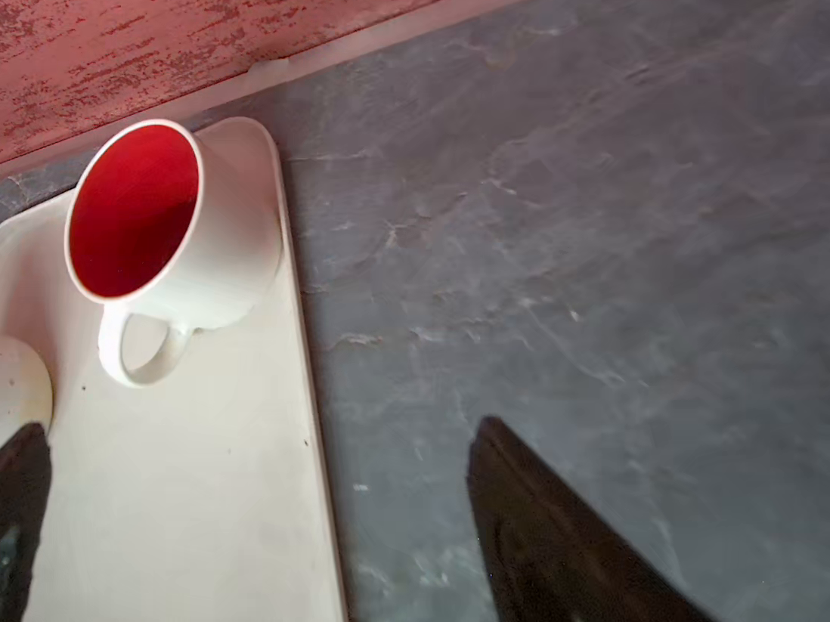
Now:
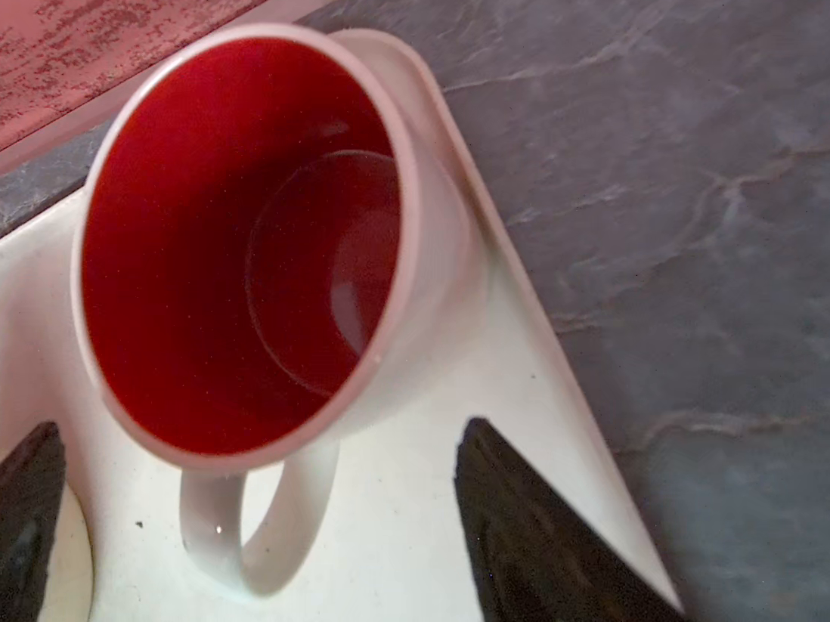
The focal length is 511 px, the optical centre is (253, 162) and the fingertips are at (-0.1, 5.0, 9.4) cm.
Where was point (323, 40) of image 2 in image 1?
[189, 135]
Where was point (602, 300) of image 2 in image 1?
[330, 278]
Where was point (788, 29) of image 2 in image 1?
[432, 156]
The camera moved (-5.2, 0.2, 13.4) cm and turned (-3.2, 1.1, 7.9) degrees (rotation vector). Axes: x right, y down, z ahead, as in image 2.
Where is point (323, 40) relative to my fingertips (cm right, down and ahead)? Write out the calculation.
Match in image 1: (189, 135)
Lens distortion: small
With the camera's turn undone = (189, 135) rotated by (3.2, -1.1, -7.9) degrees = (174, 116)
Shift in x = 174 - 323 = -149 px
Pixels from centre = 174 - 253 = -79 px
Depth = (focal length · move right - pixels from centre · move ahead) / shift = (511 · (-5.2) - (-79) · 13.4) / (-149) = (-2657.2 - (-1058.6)) / (-149) = -1598.6 / (-149) = 10.7 cm
Right of the camera ≈ 1.5 cm
Down from the camera ≈ -2.4 cm
Offset = (right, down, depth) - fingertips = (1.5, -2.4, 10.7) - (-0.1, 5.0, 9.4) = (1.6, -7.4, 1.3) cm
Between the fingers? no
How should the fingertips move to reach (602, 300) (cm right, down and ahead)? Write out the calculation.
Match in image 1: (330, 278)
Lens distortion: small
With the camera's turn undone = (330, 278) rotated by (3.2, -1.1, -7.9) degrees = (332, 237)
Shift in x = 332 - 602 = -270 px
Pixels from centre = 332 - 253 = 79 px
Depth = (focal length · move right - pixels from centre · move ahead) / shift = (511 · (-5.2) - 79 · 13.4) / (-270) = (-2657.2 - 1058.6) / (-270) = -3715.8 / (-270) = 13.8 cm
Right of the camera ≈ 9.5 cm
Down from the camera ≈ 3.5 cm
Offset = (right, down, depth) - fingertips = (9.5, 3.5, 13.8) - (-0.1, 5.0, 9.4) = (9.6, -1.5, 4.4) cm
Between the fingers? no
